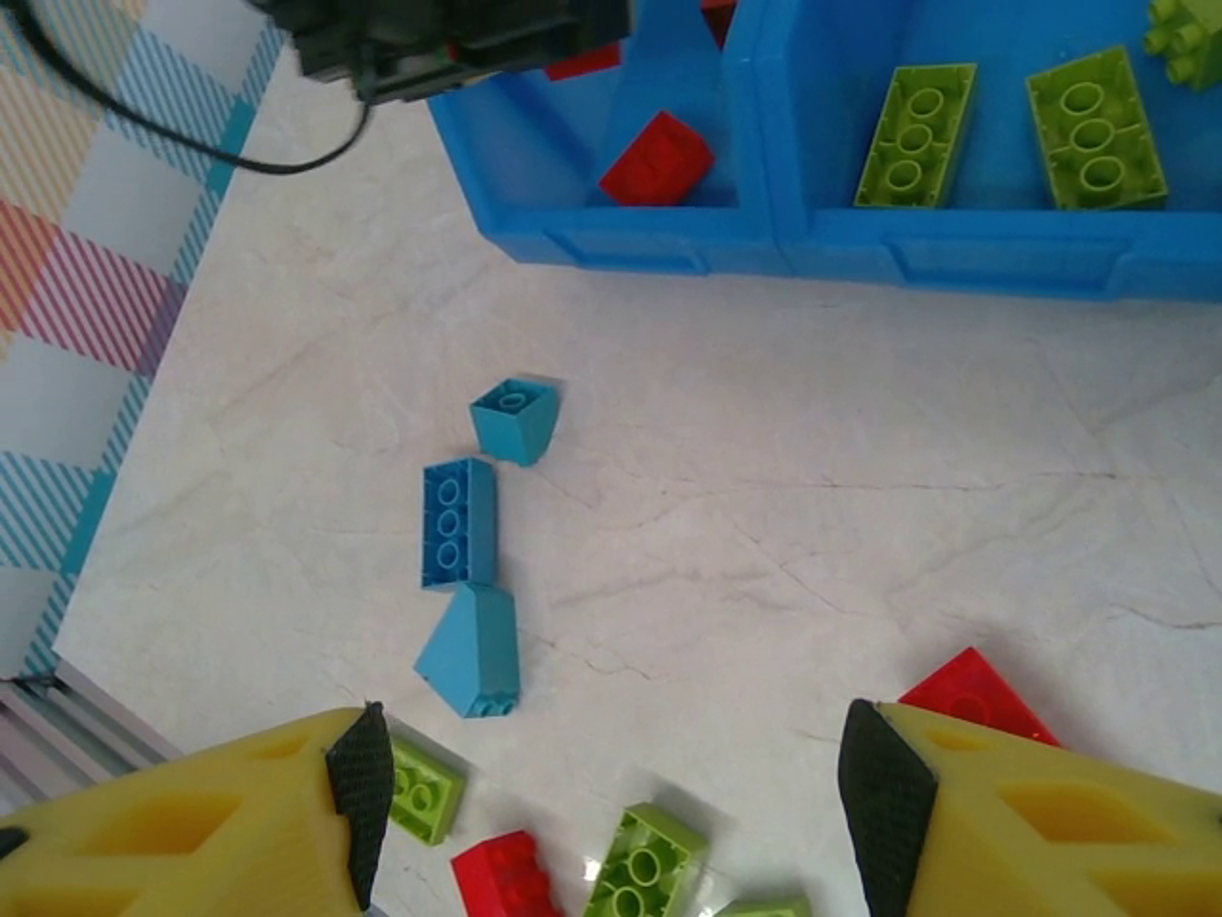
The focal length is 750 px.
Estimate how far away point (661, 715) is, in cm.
31.9
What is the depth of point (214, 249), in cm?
58.7
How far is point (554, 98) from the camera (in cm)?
37.3
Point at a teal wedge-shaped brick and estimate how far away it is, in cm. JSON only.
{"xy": [468, 658], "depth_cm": 33.5}
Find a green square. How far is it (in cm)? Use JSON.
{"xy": [430, 788], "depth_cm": 35.2}
